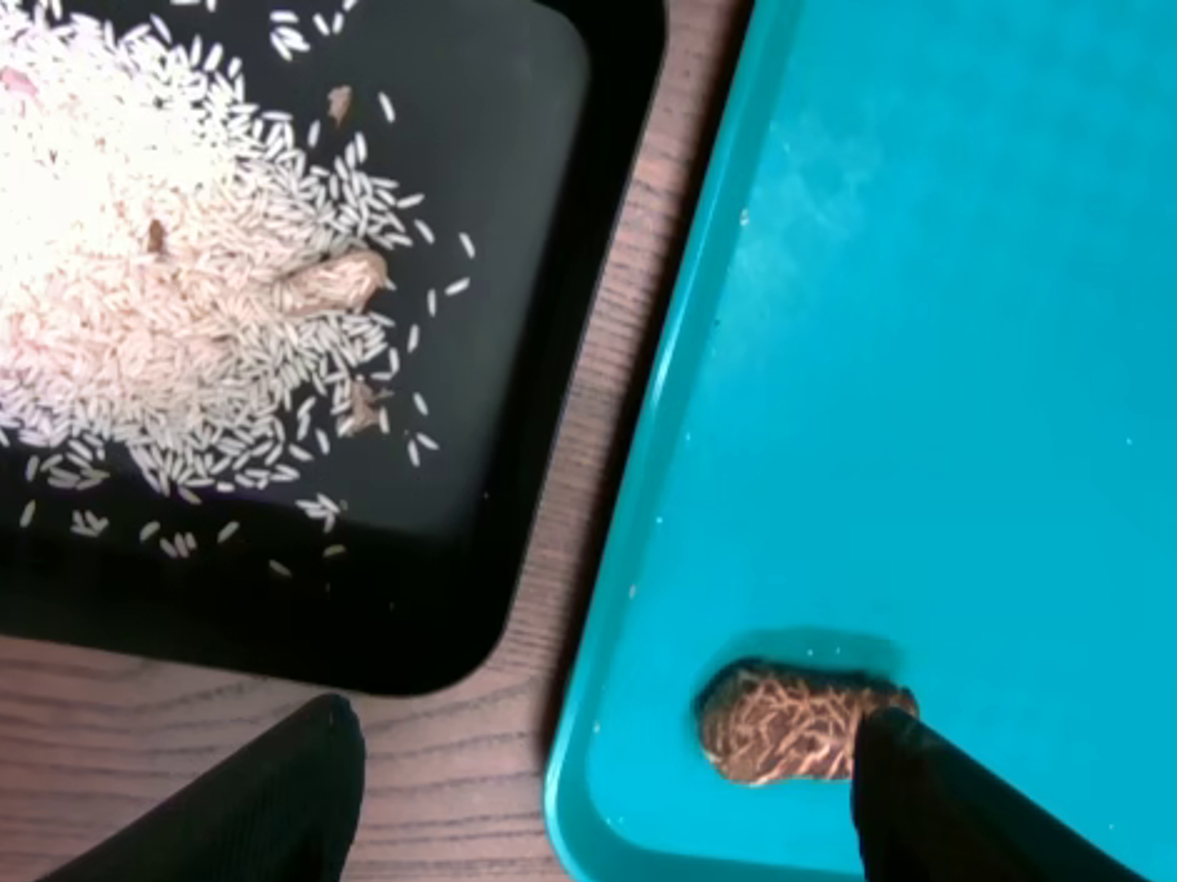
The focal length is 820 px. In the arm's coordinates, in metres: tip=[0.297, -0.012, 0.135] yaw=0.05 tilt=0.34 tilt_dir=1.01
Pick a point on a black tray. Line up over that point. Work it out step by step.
Black tray: pixel (513, 76)
Going straight down, the gripper lands at: (514, 491)
Gap right in the picture ≈ 0.001 m
Gap up in the picture ≈ 0.108 m
Picture right, in the arm's axes = (cos(yaw), sin(yaw)) = (cos(0.05), sin(0.05)) = (0.999, 0.050)
Picture up, in the arm's axes = (-sin(yaw), cos(yaw)) = (-0.050, 0.999)
Move = gap right × picture right + gap up × picture up = 0.001 × (0.999, 0.050) + 0.108 × (-0.050, 0.999) = (-0.004, 0.108) m
Target = tip + move = (0.297, -0.012) + (-0.004, 0.108) = (0.293, 0.096) m
Distance to move = √((-0.004)² + 0.108²) = 0.108 m
Already lined up (within 0.02 m)? 0.108 ≥ 0.02, so no
